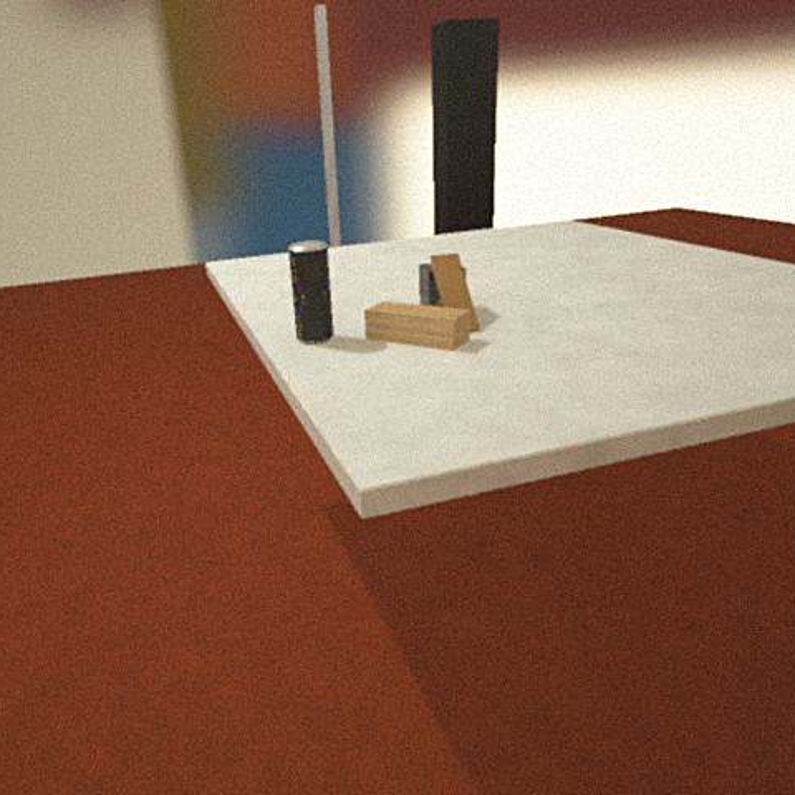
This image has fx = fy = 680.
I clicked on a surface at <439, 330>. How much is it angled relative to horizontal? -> 90 degrees
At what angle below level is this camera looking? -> 23 degrees
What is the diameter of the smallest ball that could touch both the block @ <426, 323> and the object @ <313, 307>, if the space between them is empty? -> 1.8 inches
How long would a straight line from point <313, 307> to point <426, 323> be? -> 6.0 inches
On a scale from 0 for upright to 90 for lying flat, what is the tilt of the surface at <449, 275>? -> 50 degrees
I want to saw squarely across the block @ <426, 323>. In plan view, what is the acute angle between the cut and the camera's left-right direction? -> 60 degrees
